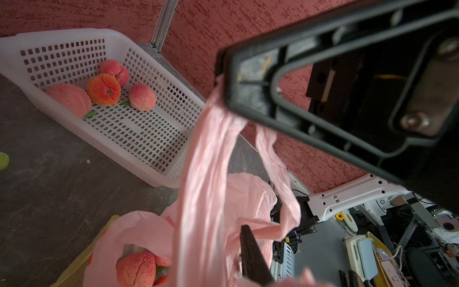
- jaw tip to the reddish peach at 70,96 distance: 37 cm
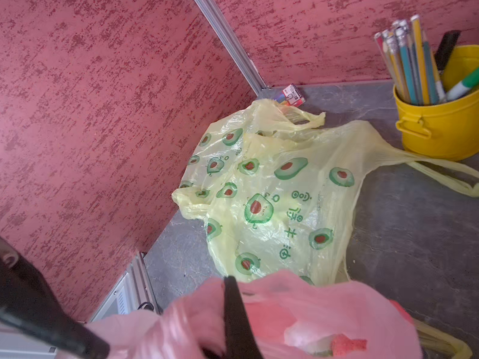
- jaw tip to the bag at 274,176 distance: 35 cm
